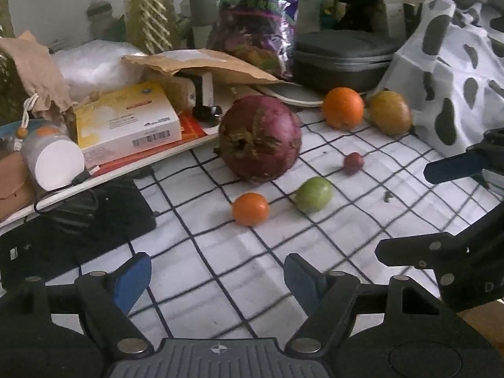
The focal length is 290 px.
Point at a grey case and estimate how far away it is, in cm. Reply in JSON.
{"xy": [343, 59], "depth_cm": 32.5}
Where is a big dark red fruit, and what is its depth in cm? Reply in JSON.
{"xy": [261, 138], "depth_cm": 22.5}
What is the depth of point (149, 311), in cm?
18.4
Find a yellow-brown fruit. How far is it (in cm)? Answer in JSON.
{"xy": [389, 113], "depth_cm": 30.2}
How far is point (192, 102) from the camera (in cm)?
35.4
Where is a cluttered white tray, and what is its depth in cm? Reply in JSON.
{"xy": [23, 213], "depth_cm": 23.1}
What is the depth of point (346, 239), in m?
0.218
